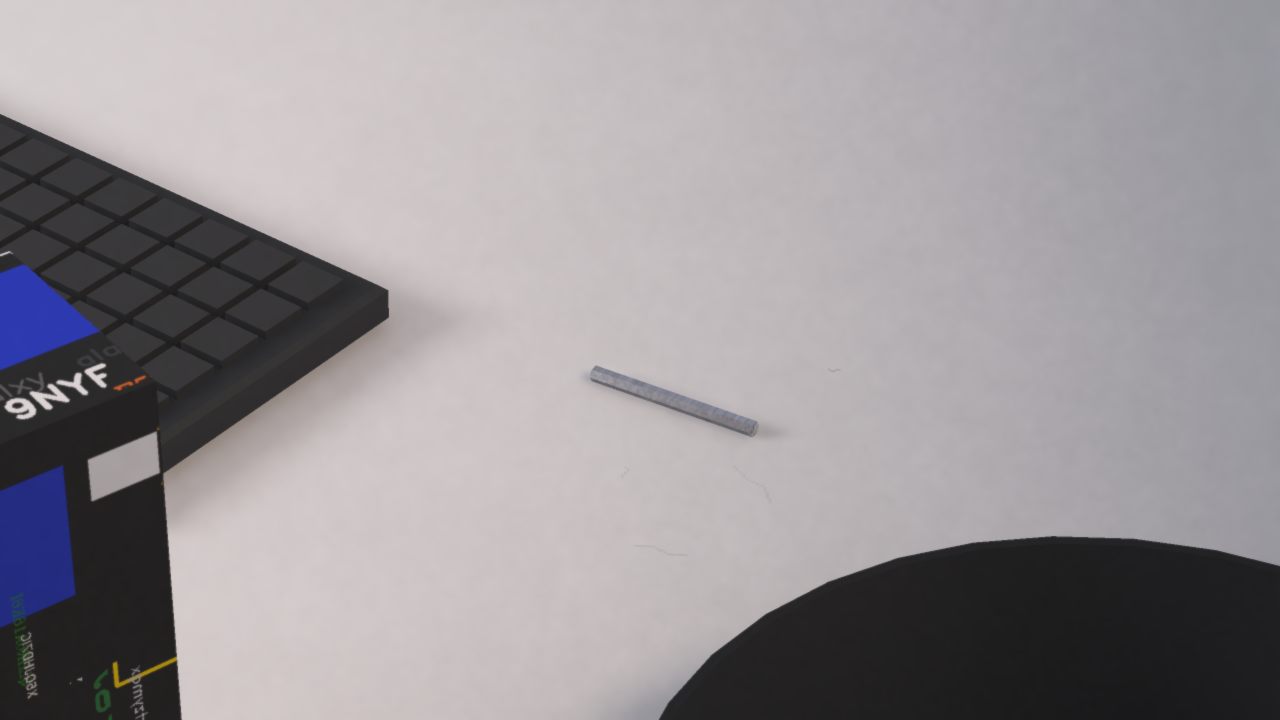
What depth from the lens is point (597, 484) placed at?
90.0 cm

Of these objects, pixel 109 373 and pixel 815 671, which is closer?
pixel 109 373

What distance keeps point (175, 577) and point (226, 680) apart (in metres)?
0.046

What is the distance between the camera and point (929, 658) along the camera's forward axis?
2.647 feet

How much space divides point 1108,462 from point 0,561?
0.376m

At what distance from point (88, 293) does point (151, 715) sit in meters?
0.270

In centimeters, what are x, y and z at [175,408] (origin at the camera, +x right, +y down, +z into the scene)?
(-13.2, 1.4, 90.1)

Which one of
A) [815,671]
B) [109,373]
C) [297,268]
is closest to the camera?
[109,373]

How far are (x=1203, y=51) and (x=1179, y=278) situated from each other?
14.7cm

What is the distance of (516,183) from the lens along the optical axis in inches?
40.56

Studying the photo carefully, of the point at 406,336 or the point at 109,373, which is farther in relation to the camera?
the point at 406,336

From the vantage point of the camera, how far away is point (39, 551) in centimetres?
65.6

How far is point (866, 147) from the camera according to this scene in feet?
3.459

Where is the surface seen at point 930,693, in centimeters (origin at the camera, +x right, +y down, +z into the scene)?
(7.4, 8.5, 80.8)

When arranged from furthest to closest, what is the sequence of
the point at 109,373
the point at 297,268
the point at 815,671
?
the point at 297,268 → the point at 815,671 → the point at 109,373

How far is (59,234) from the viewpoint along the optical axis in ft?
3.174

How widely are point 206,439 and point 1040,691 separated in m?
0.253

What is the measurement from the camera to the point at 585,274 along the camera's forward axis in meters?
0.988

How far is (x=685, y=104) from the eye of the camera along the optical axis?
1.074m

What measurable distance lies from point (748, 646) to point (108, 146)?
1.184 feet

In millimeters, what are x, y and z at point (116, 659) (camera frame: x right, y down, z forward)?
(-113, 65, 686)

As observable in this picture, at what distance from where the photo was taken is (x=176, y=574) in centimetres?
86.3
